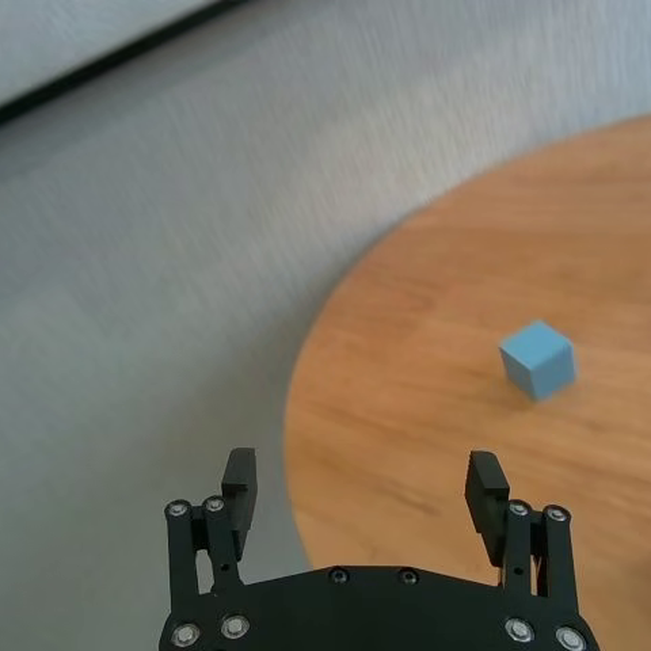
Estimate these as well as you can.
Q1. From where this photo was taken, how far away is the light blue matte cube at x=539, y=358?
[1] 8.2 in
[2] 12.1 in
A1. 2

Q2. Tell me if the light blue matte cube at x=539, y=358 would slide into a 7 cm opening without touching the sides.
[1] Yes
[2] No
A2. 1

